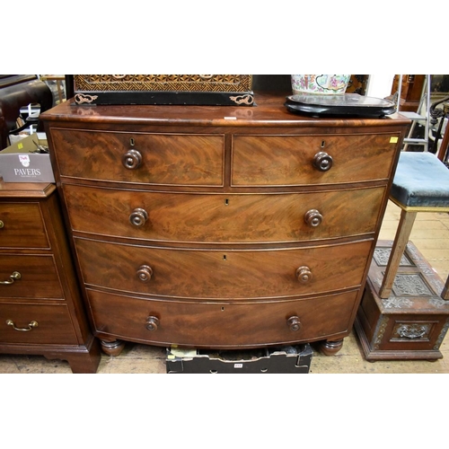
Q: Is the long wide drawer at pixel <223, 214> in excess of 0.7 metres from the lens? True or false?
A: True
